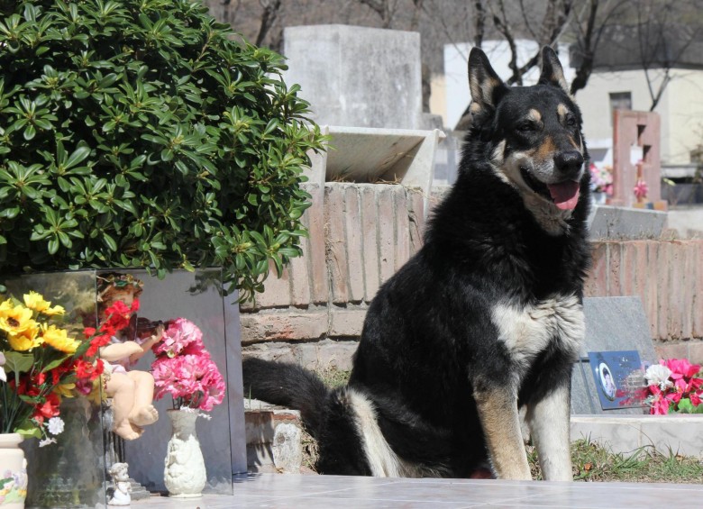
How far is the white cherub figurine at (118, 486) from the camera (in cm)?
816.4
